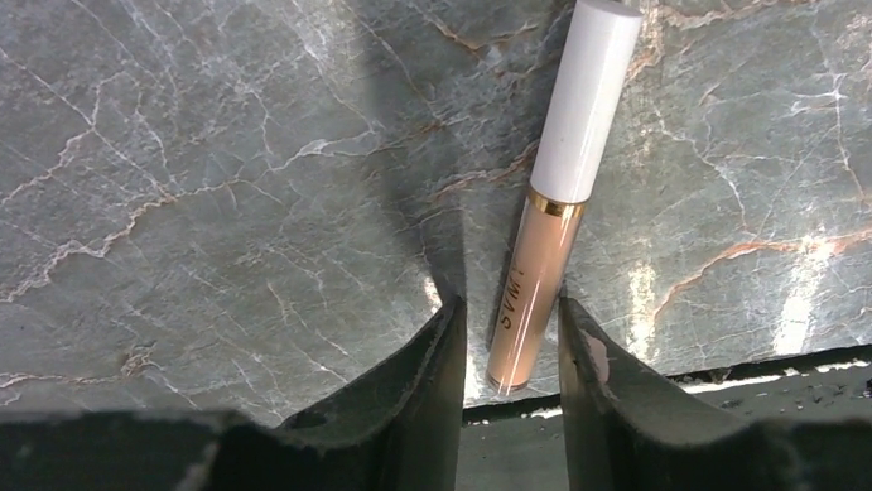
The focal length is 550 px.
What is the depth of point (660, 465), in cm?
4.4
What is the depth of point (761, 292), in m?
0.157
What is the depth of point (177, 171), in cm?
11.9
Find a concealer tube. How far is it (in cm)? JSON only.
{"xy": [607, 22], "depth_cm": 9.8}
